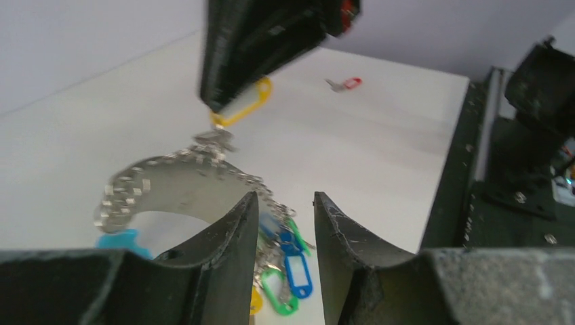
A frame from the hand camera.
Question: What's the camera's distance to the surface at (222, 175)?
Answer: 7.7in

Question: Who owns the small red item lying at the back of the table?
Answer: Can't tell from the photo.

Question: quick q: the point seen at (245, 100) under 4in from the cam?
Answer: Nope

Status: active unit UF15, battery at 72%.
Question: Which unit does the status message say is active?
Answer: The active unit is UF15.

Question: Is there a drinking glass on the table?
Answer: No, there's no drinking glass in view.

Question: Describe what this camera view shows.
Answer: A pale tabletop holds a cluster of silvery, jagged-edged objects with colourful loop-like parts in blue, green, yellow and light blue, and a small red item lies farther back. Dark, out-of-focus mechanical parts reach in from the top, and two black gripper fingers show at the bottom. More dark equipment stands at the right.

